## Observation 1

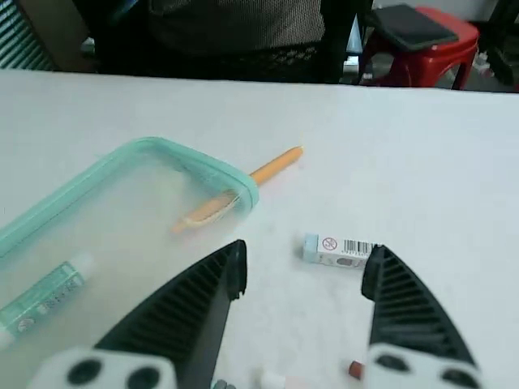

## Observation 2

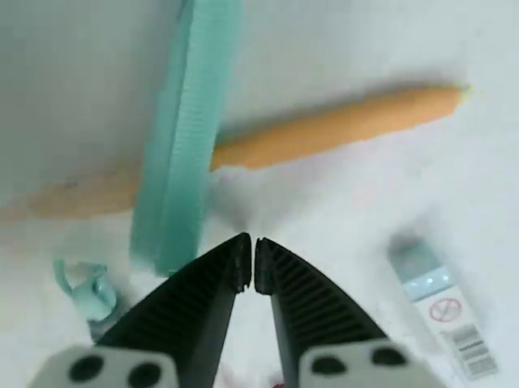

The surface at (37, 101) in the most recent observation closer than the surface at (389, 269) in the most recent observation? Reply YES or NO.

YES

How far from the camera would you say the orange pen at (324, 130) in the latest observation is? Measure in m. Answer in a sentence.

The orange pen at (324, 130) in the latest observation sits about 0.119 m away.

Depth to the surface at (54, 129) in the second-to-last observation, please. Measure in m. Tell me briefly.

About 0.381 m from the camera.

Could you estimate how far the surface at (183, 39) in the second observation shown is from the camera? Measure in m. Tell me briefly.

Close to 0.108 m.

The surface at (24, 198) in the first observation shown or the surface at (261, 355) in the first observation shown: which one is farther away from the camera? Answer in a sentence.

The surface at (24, 198) in the first observation shown is the more distant one.

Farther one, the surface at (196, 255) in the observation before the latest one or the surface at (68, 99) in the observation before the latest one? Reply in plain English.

the surface at (68, 99) in the observation before the latest one

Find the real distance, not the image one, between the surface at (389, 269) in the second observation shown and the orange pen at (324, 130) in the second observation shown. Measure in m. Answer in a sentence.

My estimate is 0.063 m.

